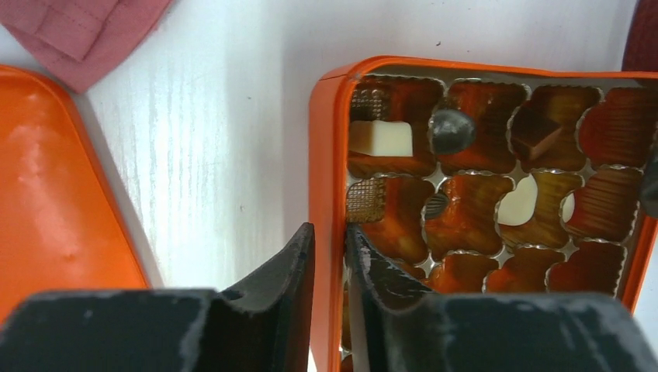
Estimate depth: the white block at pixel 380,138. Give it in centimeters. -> The z-distance from the camera to the white block at pixel 380,138 is 15.1 cm.
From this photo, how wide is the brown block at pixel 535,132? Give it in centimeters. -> The physical width of the brown block at pixel 535,132 comes out to 2.3 cm.
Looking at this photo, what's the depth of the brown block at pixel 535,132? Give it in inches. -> The brown block at pixel 535,132 appears at a camera distance of 6.9 in.
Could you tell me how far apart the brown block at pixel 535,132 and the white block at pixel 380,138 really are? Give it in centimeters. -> As the crow flies, the brown block at pixel 535,132 to the white block at pixel 380,138 is 8.9 cm.
